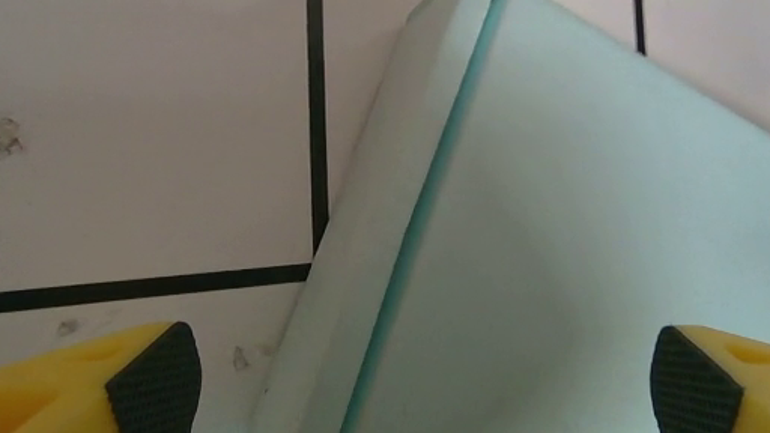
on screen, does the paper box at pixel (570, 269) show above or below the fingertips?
Above.
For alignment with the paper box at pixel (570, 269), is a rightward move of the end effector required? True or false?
True.
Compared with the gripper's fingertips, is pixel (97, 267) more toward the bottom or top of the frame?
Top.
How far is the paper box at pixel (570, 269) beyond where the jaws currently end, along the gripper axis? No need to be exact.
Around 2 cm.
